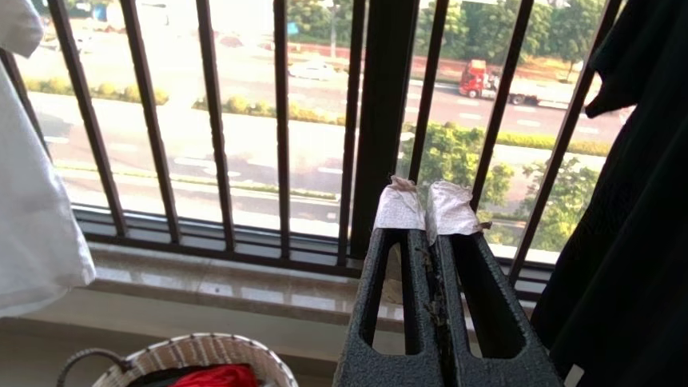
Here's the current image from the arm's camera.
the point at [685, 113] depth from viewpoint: 41.7 centimetres
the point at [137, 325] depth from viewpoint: 130.9 centimetres
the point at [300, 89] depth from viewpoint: 98.1 centimetres
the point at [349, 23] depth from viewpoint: 88.9 centimetres
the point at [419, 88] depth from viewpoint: 91.3 centimetres
